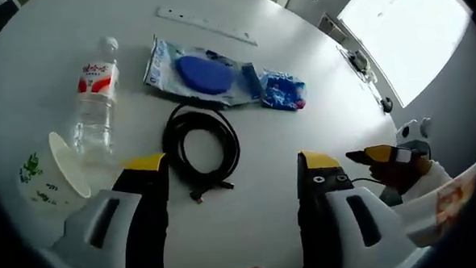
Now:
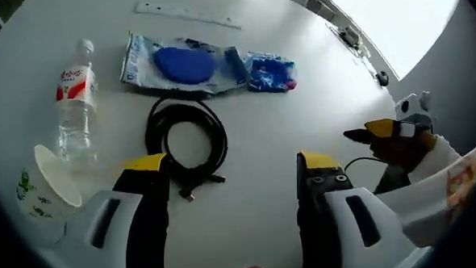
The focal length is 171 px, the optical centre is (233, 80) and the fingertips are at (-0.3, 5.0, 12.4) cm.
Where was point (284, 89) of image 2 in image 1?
[294, 108]
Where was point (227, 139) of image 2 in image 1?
[239, 149]
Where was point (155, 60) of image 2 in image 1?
[177, 67]
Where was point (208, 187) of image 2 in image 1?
[217, 192]
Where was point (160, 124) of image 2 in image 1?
[178, 128]
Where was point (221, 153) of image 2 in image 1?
[233, 162]
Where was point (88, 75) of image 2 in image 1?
[113, 72]
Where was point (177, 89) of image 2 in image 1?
[197, 97]
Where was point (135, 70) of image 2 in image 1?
[158, 74]
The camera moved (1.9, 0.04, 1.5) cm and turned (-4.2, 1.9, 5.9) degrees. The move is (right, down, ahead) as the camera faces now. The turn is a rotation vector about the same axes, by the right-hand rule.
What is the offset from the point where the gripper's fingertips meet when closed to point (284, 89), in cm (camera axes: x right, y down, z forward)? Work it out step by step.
Match in image 1: (294, 108)
Lens distortion: small
With the camera's turn undone = (294, 108) rotated by (4.2, -1.9, -5.9) degrees = (289, 89)
Parallax in x = 289 - 284 = 5 px, too small to triangulate
Estimated depth ≈ 35.4 cm
Right of the camera ≈ 10.9 cm
Down from the camera ≈ 1.8 cm
Offset = (right, down, depth) - fingertips = (10.9, 1.8, 35.4) - (-0.3, 5.0, 12.4) = (11.2, -3.2, 23.0) cm
Is that point where the fingertips would close? no
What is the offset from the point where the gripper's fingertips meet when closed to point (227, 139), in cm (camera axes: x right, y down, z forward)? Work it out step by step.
Match in image 1: (239, 149)
Lens distortion: too large to triangulate
Estimated depth ≈ 21.1 cm
Right of the camera ≈ -0.8 cm
Down from the camera ≈ 7.5 cm
Offset = (right, down, depth) - fingertips = (-0.8, 7.5, 21.1) - (-0.3, 5.0, 12.4) = (-0.5, 2.5, 8.7) cm
Is that point where the fingertips would close? no
